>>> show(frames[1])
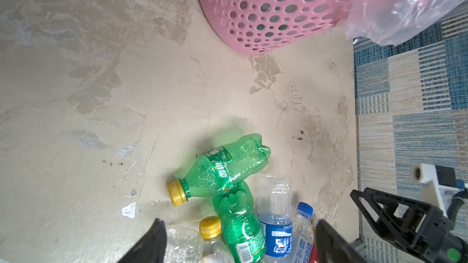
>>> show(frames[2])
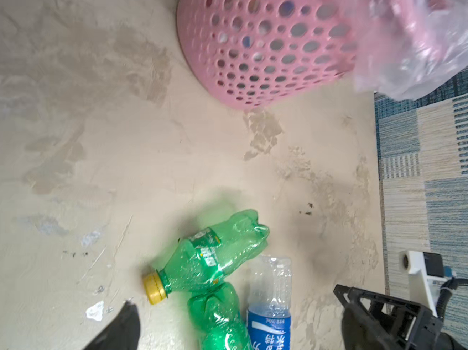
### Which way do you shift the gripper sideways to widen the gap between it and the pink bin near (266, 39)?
left

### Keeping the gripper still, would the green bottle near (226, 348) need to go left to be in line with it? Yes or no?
no

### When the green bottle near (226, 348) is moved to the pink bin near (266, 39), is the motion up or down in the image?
up

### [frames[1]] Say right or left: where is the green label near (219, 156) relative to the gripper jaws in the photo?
left

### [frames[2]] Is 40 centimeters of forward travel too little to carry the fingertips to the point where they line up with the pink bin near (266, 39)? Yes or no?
no

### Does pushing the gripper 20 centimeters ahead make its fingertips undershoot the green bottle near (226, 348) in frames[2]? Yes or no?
no

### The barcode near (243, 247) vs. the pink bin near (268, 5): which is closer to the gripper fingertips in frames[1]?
the barcode

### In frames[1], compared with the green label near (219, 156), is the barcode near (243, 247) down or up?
down

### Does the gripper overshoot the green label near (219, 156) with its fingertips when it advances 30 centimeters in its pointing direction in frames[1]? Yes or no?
yes

